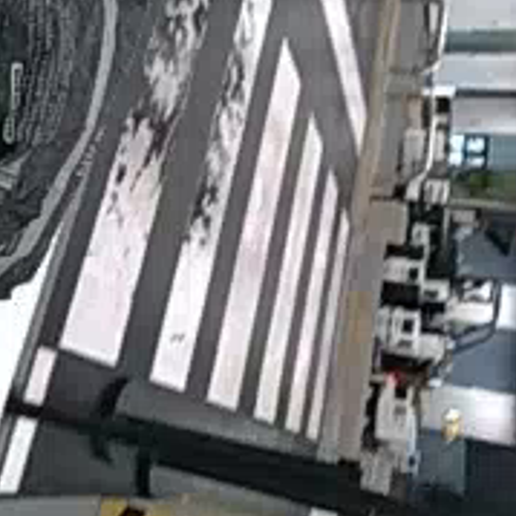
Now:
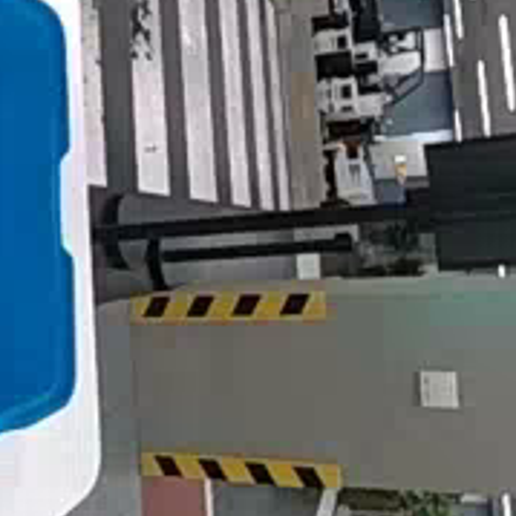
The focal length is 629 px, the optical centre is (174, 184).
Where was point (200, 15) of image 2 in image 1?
[269, 216]
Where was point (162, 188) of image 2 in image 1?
[178, 382]
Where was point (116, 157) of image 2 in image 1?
[136, 339]
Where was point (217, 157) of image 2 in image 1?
[250, 361]
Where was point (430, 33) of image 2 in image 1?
[509, 288]
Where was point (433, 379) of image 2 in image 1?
out of view
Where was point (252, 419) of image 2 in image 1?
out of view
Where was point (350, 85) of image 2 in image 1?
[413, 319]
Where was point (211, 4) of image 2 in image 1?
[284, 206]
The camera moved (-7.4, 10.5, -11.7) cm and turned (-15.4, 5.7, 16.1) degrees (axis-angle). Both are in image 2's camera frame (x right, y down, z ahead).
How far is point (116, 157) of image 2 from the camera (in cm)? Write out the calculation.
In image 1: (136, 339)
Lens distortion: small
Without the rotation = (136, 339) rotated by (15.4, -5.7, -16.1) degrees = (96, 182)
Shift in y = 182 - 157 = 25 px
Pixels from centre = 182 - 184 = -2 px
Depth = (focal length · move down - pixels from centre · move ahead) / shift = (629 · 10.5 - (-2) · (-11.7)) / 25 = (6604.5 - 23.4) / 25 = 6581.1 / 25 = 263.2 cm
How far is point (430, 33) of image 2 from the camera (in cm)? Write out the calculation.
In image 1: (509, 288)
Lens distortion: small
Without the rotation = (509, 288) rotated by (15.4, -5.7, -16.1) degrees = (428, 34)
Shift in x = 428 - 430 = -2 px, too small to triangulate
Estimated depth ≈ 821.3 cm
